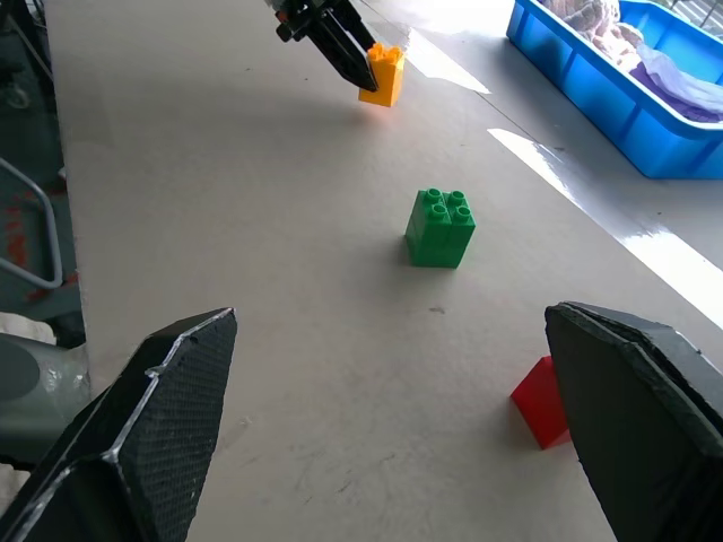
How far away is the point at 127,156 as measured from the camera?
31.0 cm

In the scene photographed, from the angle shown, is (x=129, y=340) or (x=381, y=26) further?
(x=381, y=26)

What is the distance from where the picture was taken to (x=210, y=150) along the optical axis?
1.092 feet

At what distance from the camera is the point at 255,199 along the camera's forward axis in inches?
11.95

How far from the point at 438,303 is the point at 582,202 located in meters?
0.189

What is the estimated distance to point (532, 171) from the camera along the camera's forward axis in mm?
389

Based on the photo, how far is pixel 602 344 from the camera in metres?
0.076

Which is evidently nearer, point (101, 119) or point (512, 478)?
point (512, 478)

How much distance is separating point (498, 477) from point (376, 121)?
0.312 meters

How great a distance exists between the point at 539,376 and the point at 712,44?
0.605m

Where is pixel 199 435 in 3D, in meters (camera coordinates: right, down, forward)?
(-0.028, 0.030, 0.080)

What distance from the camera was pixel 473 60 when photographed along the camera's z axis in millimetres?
548

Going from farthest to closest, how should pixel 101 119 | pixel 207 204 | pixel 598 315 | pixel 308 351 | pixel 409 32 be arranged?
pixel 409 32 → pixel 101 119 → pixel 207 204 → pixel 308 351 → pixel 598 315

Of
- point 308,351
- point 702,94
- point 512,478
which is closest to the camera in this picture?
point 512,478

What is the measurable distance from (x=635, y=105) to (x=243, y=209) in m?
0.379

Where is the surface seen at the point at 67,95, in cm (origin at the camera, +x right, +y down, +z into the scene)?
(-22.9, -14.1, 35.2)

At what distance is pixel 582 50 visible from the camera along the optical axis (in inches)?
18.56

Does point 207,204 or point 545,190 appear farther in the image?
point 545,190

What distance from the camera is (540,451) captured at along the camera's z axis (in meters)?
0.209

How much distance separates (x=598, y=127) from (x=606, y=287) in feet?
0.841

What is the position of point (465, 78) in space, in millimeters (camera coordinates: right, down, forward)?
(128, -220, 506)

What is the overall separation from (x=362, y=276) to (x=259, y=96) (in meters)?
0.225

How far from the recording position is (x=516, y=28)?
591mm
